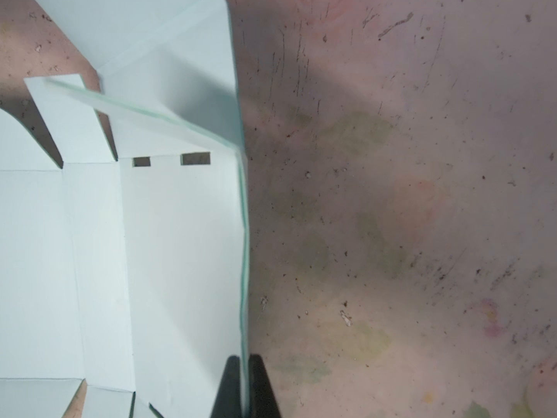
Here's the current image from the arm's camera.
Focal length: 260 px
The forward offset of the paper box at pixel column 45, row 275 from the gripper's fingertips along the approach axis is 78 millimetres.
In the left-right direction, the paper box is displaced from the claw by 127 millimetres left.
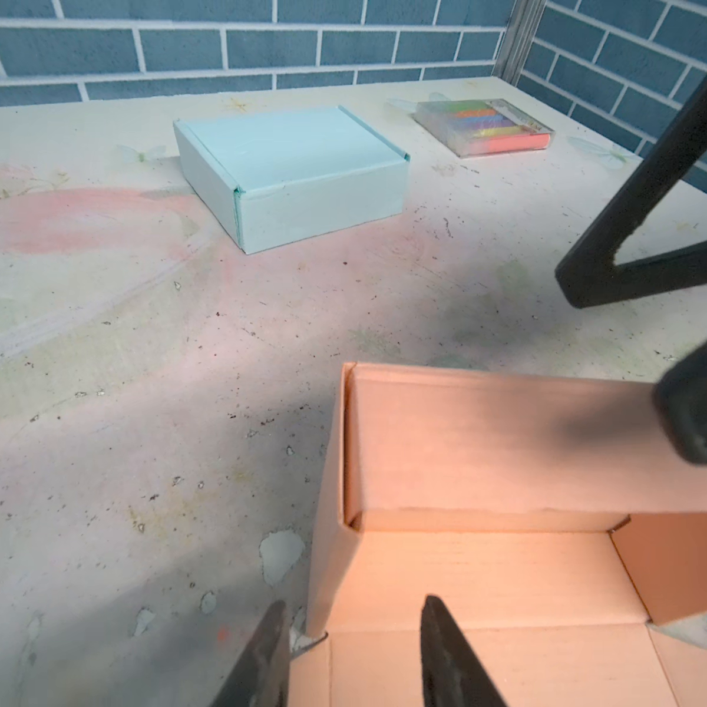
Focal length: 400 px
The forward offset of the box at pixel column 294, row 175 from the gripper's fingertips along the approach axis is 252 millimetres.
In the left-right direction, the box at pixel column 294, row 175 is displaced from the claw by 37 millimetres left.
